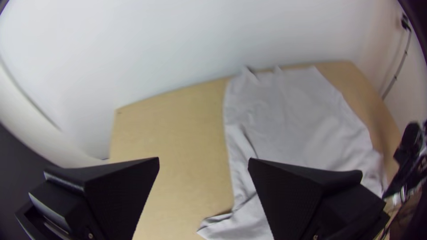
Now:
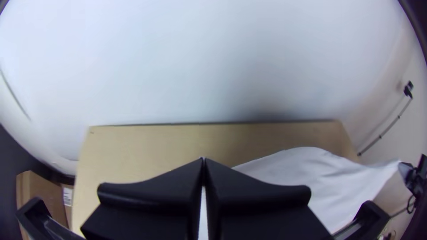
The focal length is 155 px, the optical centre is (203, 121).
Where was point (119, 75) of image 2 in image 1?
[137, 47]
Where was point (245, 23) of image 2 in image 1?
out of view
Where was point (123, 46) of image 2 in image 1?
[136, 21]
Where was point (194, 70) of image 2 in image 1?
[199, 28]
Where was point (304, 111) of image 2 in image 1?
[310, 54]
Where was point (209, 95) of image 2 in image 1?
[218, 48]
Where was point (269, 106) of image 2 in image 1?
[275, 51]
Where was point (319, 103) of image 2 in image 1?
[322, 44]
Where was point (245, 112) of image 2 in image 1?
[256, 60]
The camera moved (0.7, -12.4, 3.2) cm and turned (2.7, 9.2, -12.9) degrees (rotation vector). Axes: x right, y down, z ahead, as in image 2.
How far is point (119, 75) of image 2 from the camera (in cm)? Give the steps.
Same point in image 1: (137, 47)
Lens distortion: too large to triangulate
Estimated depth ≈ 31.8 cm
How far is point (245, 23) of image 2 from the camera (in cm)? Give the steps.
Same point in image 1: out of view, so can't triangulate
Estimated depth ≈ 26.0 cm
